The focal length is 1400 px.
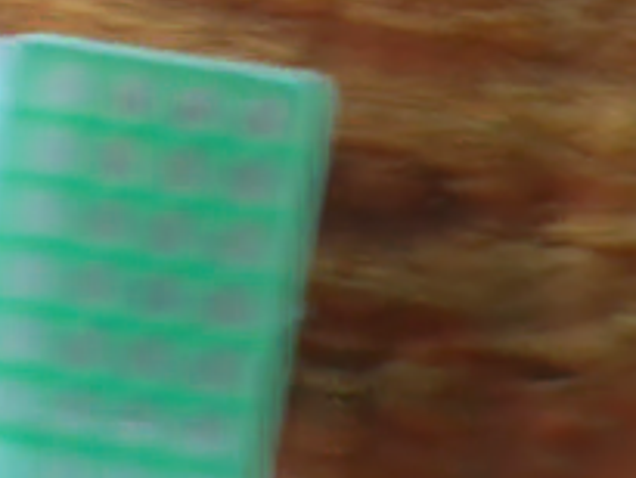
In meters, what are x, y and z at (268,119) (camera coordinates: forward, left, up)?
(0.368, 0.013, 0.031)

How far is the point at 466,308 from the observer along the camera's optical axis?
1.672ft

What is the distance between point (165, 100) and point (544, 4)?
0.635 ft

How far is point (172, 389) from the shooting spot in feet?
1.206

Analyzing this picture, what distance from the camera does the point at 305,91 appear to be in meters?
0.369

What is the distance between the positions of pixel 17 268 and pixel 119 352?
0.035 meters

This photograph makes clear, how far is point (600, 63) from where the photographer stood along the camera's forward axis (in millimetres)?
510

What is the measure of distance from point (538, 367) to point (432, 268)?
0.052m

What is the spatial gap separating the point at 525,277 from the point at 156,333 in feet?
0.610

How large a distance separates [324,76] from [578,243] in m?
0.110

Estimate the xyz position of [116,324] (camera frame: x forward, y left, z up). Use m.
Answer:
(0.366, 0.053, -0.022)

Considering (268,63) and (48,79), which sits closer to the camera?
(48,79)

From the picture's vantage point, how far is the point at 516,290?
1.676 ft

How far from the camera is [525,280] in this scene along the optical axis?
511 millimetres

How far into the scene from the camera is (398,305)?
507 millimetres

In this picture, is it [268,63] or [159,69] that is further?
[268,63]

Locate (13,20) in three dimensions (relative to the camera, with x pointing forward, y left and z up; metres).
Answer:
(0.491, 0.109, 0.078)

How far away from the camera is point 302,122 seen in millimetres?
369

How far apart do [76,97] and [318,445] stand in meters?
0.193

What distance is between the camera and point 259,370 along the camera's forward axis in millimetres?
370
